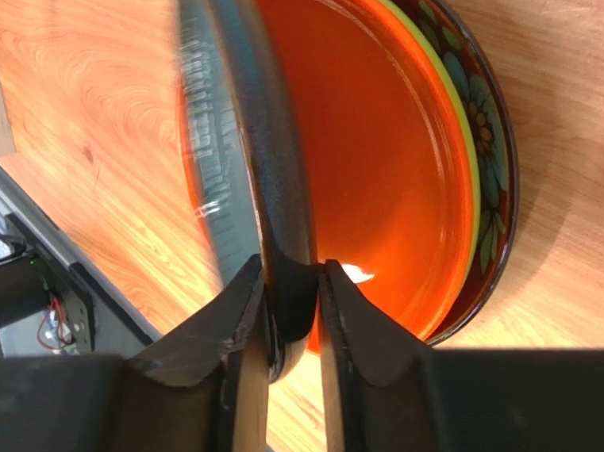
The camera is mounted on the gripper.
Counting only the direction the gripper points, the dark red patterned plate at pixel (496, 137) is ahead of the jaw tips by 0.025 metres.
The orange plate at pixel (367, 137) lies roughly 0.049 metres from the fingertips.
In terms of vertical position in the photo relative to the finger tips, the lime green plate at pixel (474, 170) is further up.
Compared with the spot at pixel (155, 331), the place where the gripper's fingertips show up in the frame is higher.
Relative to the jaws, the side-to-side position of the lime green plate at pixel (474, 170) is 0.051 metres right.
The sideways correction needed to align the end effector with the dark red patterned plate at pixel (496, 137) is 0.057 metres right.
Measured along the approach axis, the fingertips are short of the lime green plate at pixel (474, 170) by 0.018 metres.
